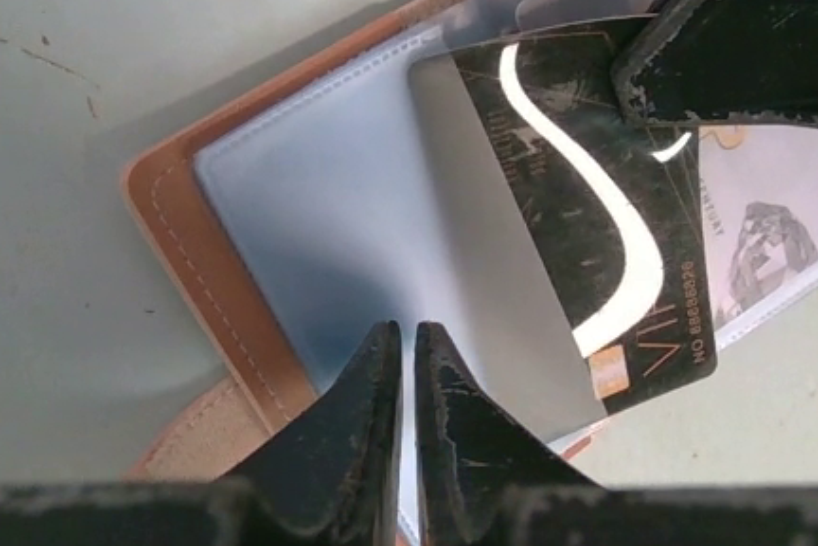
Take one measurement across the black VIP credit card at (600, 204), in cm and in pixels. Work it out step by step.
Actual size ≈ 3.7 cm
Edges: (529, 234), (697, 165)
Size in the image = √((697 − 529)² + (234 − 165)²) = 182 px
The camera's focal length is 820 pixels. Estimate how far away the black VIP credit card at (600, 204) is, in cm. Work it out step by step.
Depth = focal length × actual size ÷ size in the image = 820 × 3.7 ÷ 182 = 16.7 cm
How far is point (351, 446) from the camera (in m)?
0.089
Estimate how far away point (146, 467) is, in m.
0.141
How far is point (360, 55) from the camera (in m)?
0.147
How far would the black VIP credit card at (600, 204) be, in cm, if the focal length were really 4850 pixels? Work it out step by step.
Depth = focal length × actual size ÷ size in the image = 4850 × 3.7 ÷ 182 = 98.6 cm
